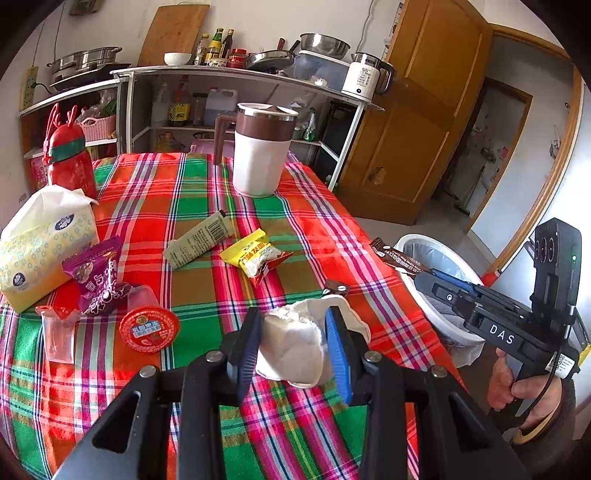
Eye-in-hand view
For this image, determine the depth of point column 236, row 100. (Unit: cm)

It's roughly 93.9 cm from the lens.

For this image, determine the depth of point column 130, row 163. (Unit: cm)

It's roughly 31.1 cm from the lens.

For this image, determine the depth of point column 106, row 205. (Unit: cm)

It's roughly 23.6 cm from the lens.

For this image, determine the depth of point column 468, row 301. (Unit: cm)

It's roughly 12.7 cm from the lens.

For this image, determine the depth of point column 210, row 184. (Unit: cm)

It's roughly 33.5 cm from the lens.

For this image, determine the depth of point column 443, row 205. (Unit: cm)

It's roughly 252.0 cm from the lens.

